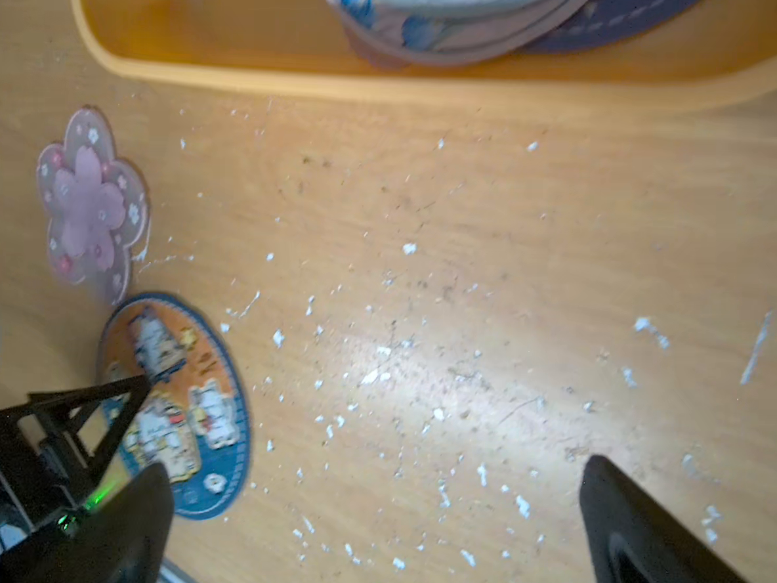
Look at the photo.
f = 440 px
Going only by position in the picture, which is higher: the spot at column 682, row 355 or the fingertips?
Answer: The spot at column 682, row 355
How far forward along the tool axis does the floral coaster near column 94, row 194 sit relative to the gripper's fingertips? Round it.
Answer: 11 in
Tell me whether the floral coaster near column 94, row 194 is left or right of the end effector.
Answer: Left
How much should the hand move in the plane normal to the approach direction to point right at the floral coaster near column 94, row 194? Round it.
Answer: 9 in to the left, 2 in down
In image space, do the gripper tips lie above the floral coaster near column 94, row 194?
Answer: No
